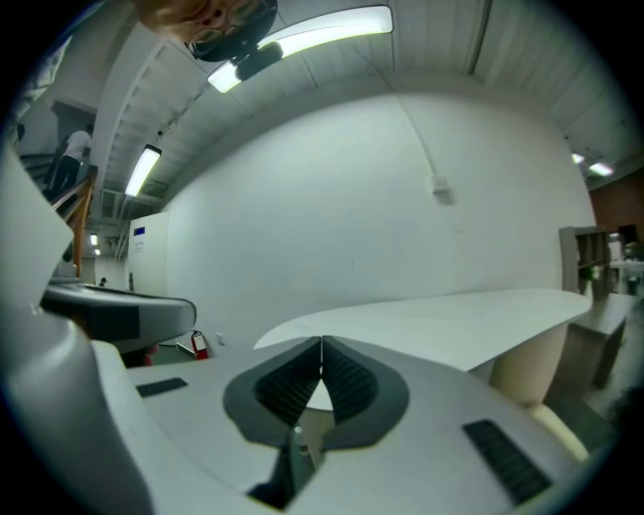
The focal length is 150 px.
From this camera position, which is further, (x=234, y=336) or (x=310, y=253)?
(x=234, y=336)

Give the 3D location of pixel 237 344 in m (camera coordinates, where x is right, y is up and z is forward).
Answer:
(-0.672, -0.690, 1.020)

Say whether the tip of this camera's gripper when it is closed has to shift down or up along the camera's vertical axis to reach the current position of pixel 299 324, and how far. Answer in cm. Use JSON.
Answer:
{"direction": "down", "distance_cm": 19.5}

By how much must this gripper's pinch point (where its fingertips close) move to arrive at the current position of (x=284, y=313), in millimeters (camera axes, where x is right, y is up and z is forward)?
(-228, -288, 781)

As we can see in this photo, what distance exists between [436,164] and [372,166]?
1.189 ft

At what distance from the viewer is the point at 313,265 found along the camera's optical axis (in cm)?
84.0

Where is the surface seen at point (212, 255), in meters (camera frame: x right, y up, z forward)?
(-0.952, 0.017, 1.152)

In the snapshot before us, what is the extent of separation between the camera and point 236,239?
3.456 ft

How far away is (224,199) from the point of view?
1.144m

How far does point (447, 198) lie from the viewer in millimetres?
624

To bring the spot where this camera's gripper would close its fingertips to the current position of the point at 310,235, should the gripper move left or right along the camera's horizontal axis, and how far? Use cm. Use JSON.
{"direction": "left", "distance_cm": 6.2}

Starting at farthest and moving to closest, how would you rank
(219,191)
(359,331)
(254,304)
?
(219,191)
(254,304)
(359,331)

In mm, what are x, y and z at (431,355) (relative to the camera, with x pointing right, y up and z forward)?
(218, -196, 234)

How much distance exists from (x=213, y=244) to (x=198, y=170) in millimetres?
1141

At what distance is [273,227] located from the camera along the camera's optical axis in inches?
37.26

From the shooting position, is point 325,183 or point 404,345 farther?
point 325,183

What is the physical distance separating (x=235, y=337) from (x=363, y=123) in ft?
5.937

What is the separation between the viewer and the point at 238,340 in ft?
3.338

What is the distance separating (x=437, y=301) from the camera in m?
0.561

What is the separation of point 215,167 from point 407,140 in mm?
1729

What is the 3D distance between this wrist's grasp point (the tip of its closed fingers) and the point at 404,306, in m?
0.620

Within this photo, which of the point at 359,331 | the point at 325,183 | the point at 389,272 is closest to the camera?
the point at 359,331

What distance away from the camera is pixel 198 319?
1221mm

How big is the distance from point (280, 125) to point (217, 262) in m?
1.266

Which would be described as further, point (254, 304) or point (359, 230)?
point (254, 304)

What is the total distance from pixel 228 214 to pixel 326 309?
1.059 meters

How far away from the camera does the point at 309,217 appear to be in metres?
0.865
